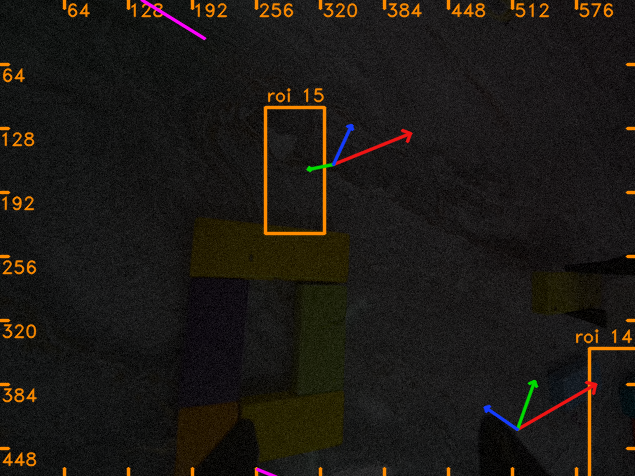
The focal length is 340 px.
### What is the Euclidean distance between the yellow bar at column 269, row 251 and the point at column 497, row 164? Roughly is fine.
225 mm.

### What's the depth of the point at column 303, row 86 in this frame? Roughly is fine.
237 mm.

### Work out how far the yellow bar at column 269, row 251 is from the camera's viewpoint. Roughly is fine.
204 mm.

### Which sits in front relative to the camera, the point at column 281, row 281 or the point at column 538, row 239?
The point at column 281, row 281.

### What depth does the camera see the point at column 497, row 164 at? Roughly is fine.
298 mm.

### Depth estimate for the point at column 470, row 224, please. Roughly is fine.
280 mm.

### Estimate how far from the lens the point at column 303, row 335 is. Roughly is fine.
208 mm.

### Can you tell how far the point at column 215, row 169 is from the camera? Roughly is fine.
214 mm.

